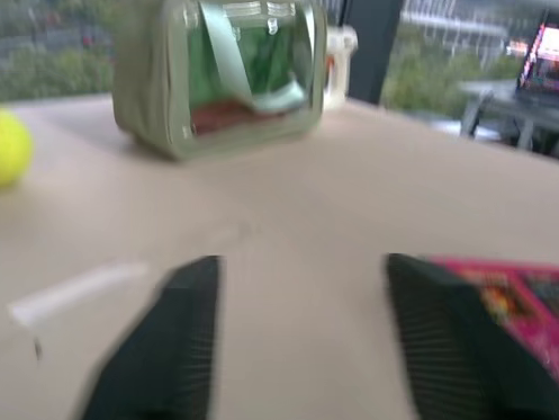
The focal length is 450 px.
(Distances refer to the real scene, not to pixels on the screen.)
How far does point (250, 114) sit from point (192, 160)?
0.313 feet

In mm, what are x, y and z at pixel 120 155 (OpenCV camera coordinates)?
(-179, -61, 497)

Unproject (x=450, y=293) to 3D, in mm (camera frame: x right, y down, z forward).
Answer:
(30, 15, 79)

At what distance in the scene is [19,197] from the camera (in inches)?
14.71

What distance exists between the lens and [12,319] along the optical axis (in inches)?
9.52

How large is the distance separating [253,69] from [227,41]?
0.222 ft

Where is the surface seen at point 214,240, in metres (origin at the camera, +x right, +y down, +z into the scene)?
(-0.051, 0.024, 0.347)

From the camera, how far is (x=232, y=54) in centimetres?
46.9

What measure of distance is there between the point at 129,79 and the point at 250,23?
14.7cm

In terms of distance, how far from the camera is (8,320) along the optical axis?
241mm

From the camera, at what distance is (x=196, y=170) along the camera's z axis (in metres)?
0.487

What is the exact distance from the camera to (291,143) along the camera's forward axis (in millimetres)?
624

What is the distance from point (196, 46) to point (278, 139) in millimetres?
188

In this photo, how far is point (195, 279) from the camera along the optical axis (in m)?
0.086

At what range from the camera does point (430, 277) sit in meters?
0.084

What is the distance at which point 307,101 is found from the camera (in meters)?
0.610

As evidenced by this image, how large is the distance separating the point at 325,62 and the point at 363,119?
0.704 ft
